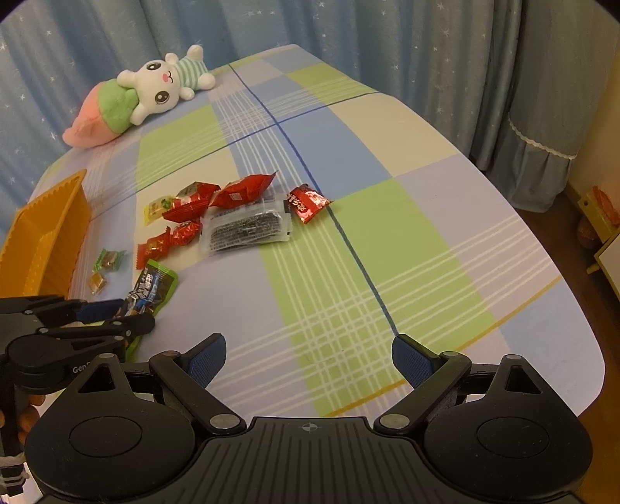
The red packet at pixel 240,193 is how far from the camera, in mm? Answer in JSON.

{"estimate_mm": 267}

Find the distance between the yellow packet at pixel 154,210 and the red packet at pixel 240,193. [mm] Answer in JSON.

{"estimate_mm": 123}

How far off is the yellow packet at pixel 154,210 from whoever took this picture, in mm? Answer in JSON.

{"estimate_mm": 303}

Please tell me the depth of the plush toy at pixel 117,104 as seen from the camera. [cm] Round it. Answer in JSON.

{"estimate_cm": 40}

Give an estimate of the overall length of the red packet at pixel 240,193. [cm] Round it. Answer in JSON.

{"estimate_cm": 7}

